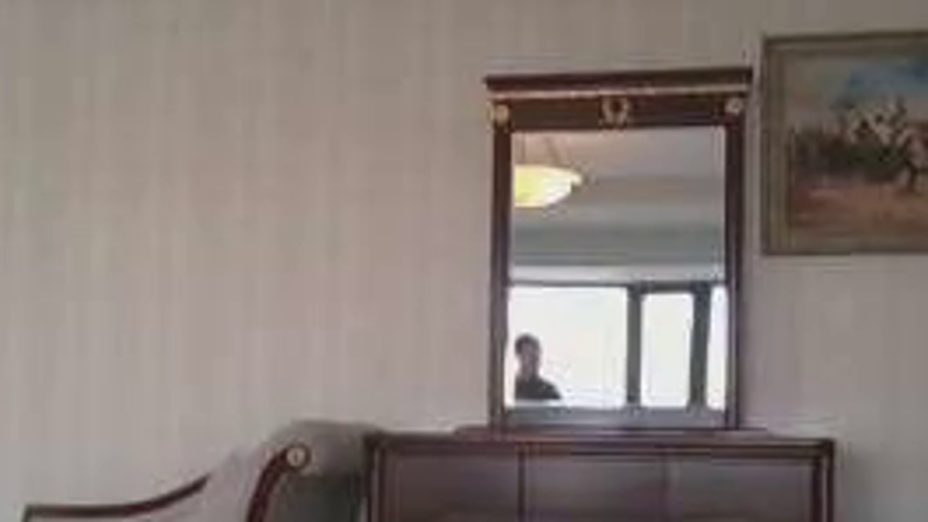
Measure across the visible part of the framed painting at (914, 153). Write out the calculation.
Physical size ≈ 57.9 cm
Edges: (913, 31), (916, 249)
Apparent size = √((916 − 913)² + (249 − 31)²) = 218 px
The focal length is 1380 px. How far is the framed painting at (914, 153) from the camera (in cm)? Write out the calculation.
Distance = focal length × physical size / apparent size = 1380 × 57.9 / 218 = 366.5 cm
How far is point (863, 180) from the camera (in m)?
3.669
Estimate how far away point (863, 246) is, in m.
3.666
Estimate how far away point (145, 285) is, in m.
4.031
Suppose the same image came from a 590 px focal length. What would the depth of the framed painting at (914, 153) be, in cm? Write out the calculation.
Distance = focal length × physical size / apparent size = 590 × 57.9 / 218 = 156.7 cm
